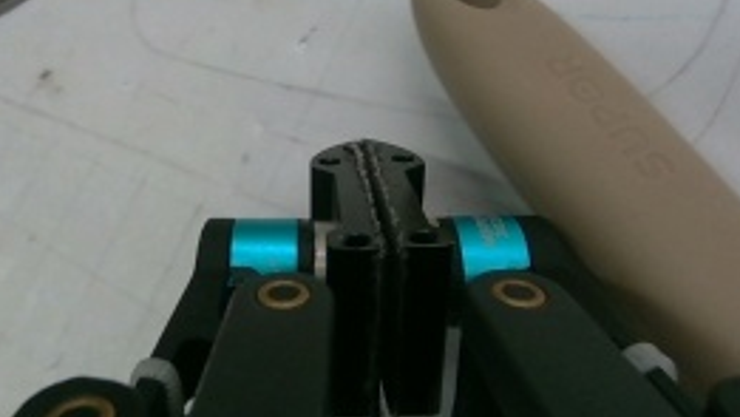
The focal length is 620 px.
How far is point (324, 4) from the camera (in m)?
0.140
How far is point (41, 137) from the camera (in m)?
0.172
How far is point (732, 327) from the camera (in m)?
0.065
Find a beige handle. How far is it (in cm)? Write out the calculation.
Position in the image: (608, 174)
Edges: (591, 264), (702, 162)
Span in pixels = sqrt((702 - 591)^2 + (264 - 162)^2) = 151 px
Physical span: about 1.8 cm
Depth = focal length * physical span / span in pixels = 620 * 1.8 / 151 = 7.4 cm
